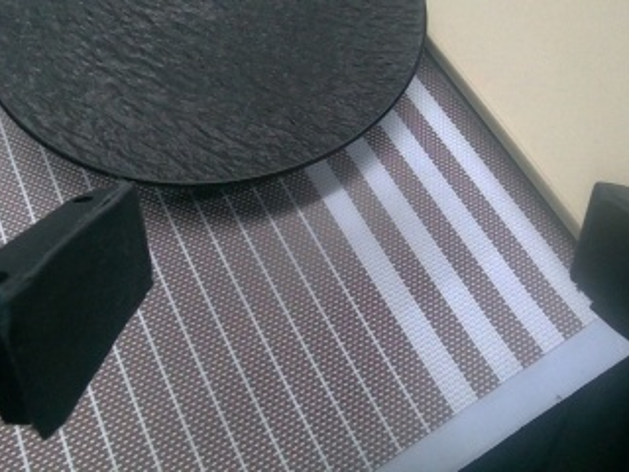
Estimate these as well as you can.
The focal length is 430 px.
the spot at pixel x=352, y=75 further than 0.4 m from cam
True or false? False
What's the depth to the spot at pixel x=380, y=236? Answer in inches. The camera is 7.3 in from the spot at pixel x=380, y=236.
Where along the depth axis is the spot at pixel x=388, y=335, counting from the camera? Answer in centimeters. Its depth is about 16.9 cm.
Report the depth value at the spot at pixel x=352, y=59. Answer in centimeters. Approximately 20.3 cm.
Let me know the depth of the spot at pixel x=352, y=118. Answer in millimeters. Looks like 184 mm.
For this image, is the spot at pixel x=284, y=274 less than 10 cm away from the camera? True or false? False
